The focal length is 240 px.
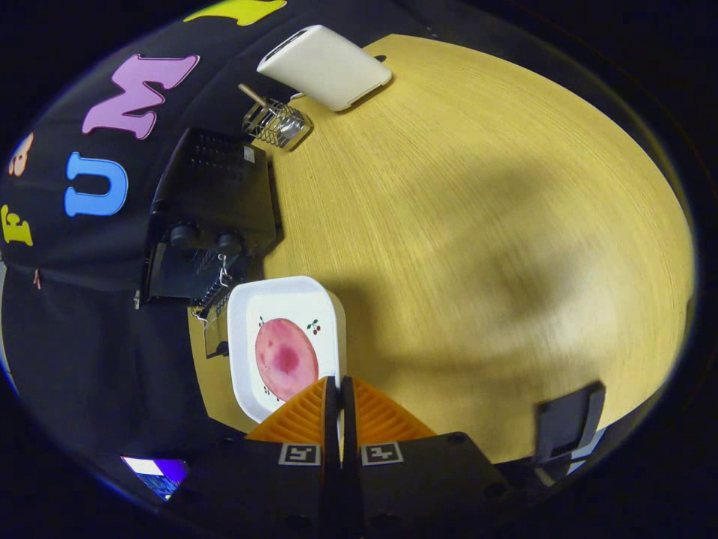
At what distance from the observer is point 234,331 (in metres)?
0.222

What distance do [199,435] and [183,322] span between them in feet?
1.790

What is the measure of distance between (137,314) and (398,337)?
0.982m

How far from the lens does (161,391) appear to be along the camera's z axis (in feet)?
1.869

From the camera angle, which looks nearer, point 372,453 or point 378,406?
point 372,453

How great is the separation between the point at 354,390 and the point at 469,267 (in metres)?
0.137

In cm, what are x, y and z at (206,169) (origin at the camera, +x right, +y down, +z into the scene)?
(-21.5, -16.9, 27.5)

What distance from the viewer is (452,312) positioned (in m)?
0.190

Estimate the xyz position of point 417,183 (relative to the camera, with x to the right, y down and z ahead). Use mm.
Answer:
(58, -97, 222)

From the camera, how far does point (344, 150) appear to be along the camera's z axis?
0.954ft

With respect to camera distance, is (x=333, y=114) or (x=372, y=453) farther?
(x=333, y=114)

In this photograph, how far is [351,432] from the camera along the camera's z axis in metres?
0.080

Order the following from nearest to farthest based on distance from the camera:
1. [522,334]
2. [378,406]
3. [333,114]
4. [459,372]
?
[378,406] → [522,334] → [459,372] → [333,114]

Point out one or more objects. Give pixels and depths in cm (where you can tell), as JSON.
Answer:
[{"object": "white tray", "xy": [246, 314], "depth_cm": 23.2}, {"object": "toaster oven", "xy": [212, 216], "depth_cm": 25.3}, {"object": "pink food slice", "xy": [286, 358]}]

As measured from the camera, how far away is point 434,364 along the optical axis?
195mm

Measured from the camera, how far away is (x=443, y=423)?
0.583ft

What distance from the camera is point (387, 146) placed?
0.814 feet

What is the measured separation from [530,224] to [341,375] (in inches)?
7.28
